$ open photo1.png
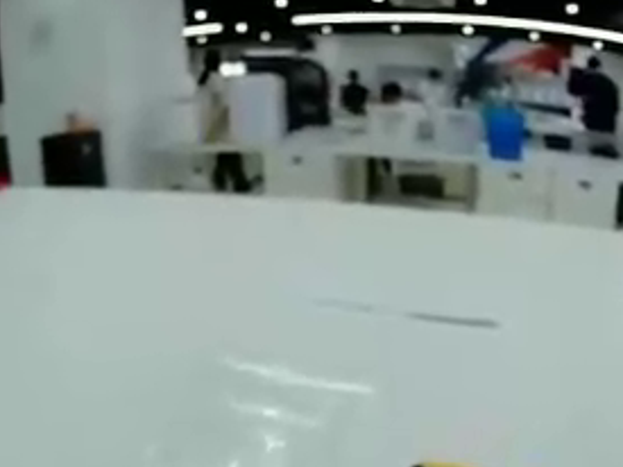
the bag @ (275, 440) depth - 0.37 metres
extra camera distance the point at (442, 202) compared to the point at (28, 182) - 1.85 metres
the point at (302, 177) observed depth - 2.59 metres
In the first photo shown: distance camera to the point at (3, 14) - 2.36 metres
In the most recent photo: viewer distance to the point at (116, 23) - 2.45 metres
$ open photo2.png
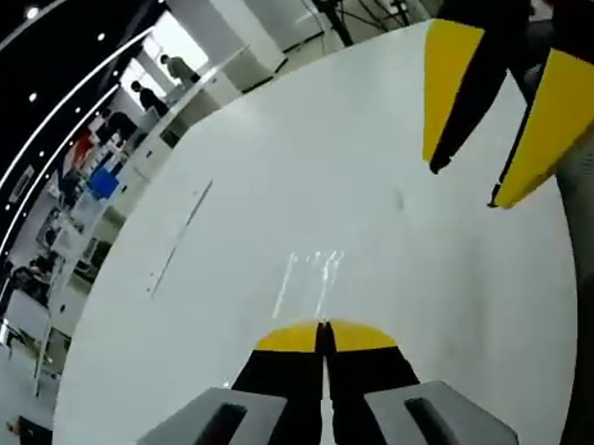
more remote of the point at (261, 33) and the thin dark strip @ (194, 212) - The point at (261, 33)
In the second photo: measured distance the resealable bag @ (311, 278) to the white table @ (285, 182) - 0.17 metres
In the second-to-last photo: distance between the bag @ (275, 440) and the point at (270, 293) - 0.32 metres
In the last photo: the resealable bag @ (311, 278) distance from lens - 0.27 metres
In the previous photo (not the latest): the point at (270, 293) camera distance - 0.68 metres
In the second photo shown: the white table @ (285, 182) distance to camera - 0.40 metres
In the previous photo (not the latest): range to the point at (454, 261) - 0.84 metres
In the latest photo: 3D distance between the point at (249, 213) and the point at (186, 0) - 4.64 metres
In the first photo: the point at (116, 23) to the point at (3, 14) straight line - 0.81 metres
